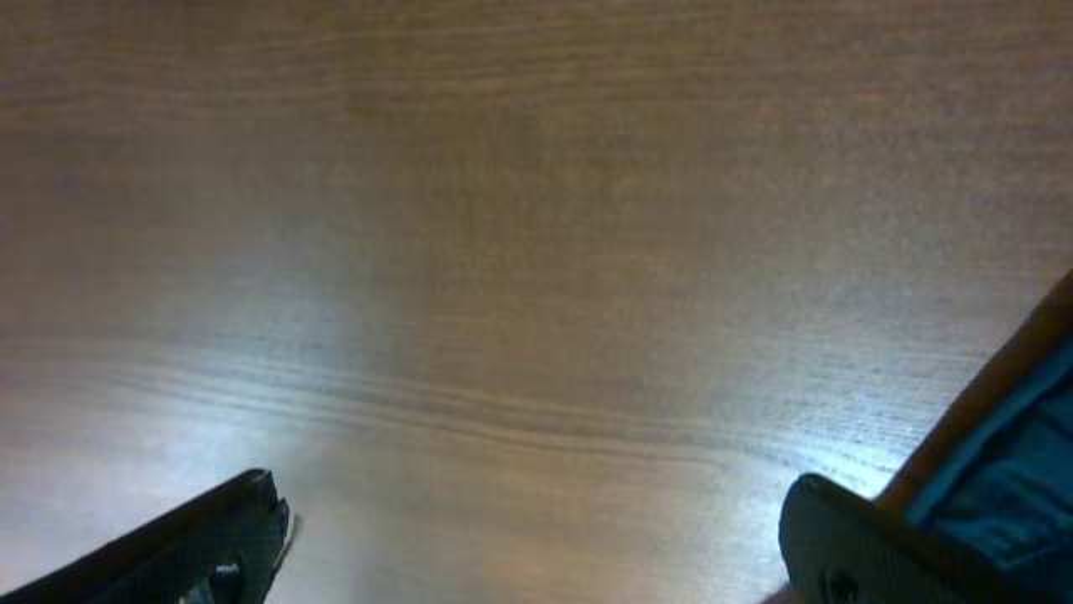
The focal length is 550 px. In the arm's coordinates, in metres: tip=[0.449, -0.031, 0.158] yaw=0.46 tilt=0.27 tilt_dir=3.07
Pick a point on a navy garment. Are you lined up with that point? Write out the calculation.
Navy garment: at (993, 504)
Going straight down, the gripper lands at: (620, 275)
Gap right in the picture ≈ 0.158 m
Gap up in the picture ≈ -0.080 m
Picture right, in the arm's axes = (cos(yaw), sin(yaw)) = (cos(0.46), sin(0.46)) = (0.896, 0.444)
Picture up, in the arm's axes = (-sin(yaw), cos(yaw)) = (-0.444, 0.896)
Move = gap right × picture right + gap up × picture up = 0.158 × (0.896, 0.444) + (-0.080) × (-0.444, 0.896) = (0.177, -0.002) m
Target = tip + move = (0.449, -0.031) + (0.177, -0.002) = (0.626, -0.033) m
Length of the move = √(0.177² + (-0.002)²) = 0.177 m
Lined up (within 0.02 m)? 0.177 ≥ 0.02, so no
